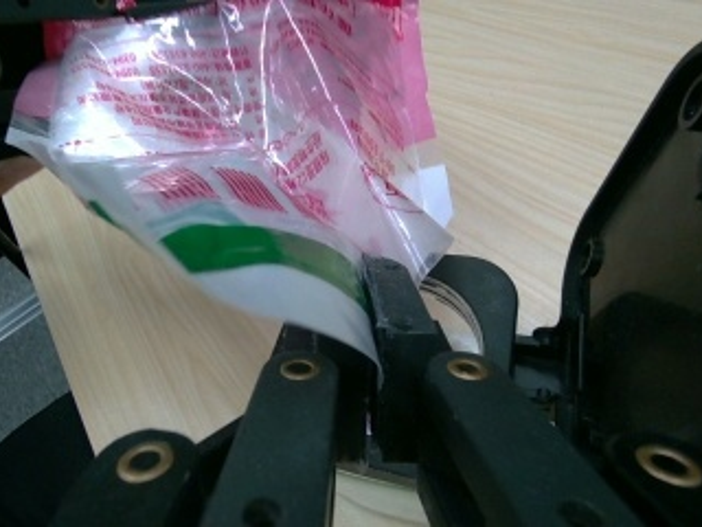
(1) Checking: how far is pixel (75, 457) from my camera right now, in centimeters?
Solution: From the viewpoint of this photo, pixel (75, 457) is 34.8 centimeters away.
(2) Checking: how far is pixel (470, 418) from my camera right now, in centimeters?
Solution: From the viewpoint of this photo, pixel (470, 418) is 6.3 centimeters away.
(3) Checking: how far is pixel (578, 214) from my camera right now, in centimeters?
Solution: From the viewpoint of this photo, pixel (578, 214) is 26.3 centimeters away.
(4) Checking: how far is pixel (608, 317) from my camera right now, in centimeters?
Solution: From the viewpoint of this photo, pixel (608, 317) is 9.5 centimeters away.
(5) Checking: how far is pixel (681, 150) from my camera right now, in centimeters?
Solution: From the viewpoint of this photo, pixel (681, 150) is 9.3 centimeters away.
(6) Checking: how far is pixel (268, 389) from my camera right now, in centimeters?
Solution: From the viewpoint of this photo, pixel (268, 389) is 6.8 centimeters away.
